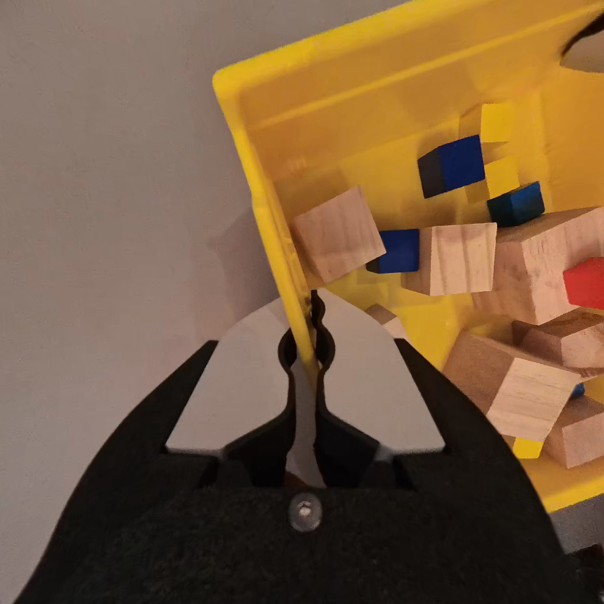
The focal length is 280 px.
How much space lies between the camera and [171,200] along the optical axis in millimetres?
185

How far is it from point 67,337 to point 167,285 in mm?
78

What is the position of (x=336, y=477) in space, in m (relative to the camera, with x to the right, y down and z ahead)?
(0.027, 0.138, 0.213)

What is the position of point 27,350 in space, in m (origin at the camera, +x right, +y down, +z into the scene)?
(-0.187, 0.034, 0.196)

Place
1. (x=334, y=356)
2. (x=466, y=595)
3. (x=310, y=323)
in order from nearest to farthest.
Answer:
(x=466, y=595) → (x=334, y=356) → (x=310, y=323)

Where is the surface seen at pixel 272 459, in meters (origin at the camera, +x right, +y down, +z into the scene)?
(-0.008, 0.042, 0.072)

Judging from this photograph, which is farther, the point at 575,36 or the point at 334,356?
the point at 575,36

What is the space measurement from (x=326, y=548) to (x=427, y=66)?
0.15 meters

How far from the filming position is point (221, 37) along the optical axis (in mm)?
172

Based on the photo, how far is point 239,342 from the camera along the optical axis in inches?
3.71

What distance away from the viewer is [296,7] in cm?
17.2

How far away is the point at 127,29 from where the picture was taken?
0.17m

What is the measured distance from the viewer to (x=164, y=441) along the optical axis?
2.50 inches

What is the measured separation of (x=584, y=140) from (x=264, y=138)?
0.617 ft

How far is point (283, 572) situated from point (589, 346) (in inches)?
9.08

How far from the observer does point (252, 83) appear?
0.281ft

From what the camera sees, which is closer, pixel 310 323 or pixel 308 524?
pixel 308 524

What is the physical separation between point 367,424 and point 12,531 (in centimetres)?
33.0

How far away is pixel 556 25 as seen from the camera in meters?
0.11

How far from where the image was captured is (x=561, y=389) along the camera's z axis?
16.3 cm

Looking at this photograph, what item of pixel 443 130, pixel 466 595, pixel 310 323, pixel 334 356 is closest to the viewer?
pixel 466 595

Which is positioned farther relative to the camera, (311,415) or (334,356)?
(311,415)

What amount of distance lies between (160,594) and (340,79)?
0.441ft
